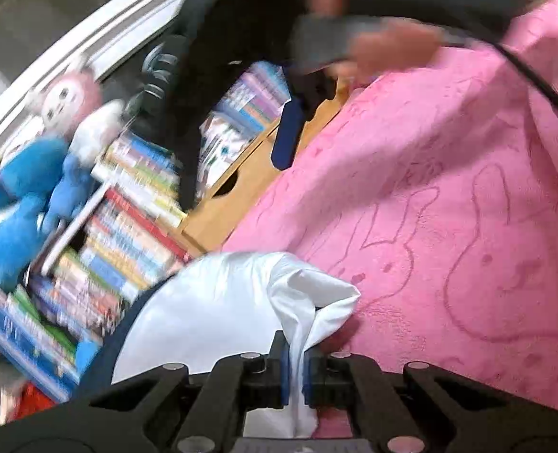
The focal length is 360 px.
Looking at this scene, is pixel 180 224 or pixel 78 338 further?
pixel 180 224

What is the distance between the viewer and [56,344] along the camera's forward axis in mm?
486

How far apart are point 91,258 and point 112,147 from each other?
0.216 metres

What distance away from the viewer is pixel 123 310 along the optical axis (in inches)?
22.51

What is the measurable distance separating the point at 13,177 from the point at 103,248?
222 mm

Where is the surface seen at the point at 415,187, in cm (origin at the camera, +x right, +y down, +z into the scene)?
(9.8, -3.0, 24.6)

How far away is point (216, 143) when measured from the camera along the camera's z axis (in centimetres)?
63.8

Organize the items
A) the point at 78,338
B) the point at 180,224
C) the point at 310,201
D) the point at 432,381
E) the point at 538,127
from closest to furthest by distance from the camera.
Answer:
the point at 432,381, the point at 538,127, the point at 310,201, the point at 78,338, the point at 180,224

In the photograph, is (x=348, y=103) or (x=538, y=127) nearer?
(x=538, y=127)

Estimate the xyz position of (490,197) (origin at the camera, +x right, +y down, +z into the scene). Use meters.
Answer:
(0.113, -0.018, 0.169)

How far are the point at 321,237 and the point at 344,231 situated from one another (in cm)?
3.3

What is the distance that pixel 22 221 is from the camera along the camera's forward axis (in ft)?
1.668

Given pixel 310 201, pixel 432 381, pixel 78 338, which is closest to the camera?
pixel 432 381

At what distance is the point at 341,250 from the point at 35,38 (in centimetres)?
99.5

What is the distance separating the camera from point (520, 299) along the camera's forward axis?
112 mm

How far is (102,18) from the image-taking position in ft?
2.256

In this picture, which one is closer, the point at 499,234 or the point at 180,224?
the point at 499,234

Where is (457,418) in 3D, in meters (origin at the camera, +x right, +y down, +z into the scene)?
(0.036, 0.038, 0.058)

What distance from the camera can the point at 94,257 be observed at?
57.5cm

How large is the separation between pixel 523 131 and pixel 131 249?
1.948 feet

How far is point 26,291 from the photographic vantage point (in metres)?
0.488

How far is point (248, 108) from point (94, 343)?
0.516 metres

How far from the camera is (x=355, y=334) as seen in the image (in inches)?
6.93
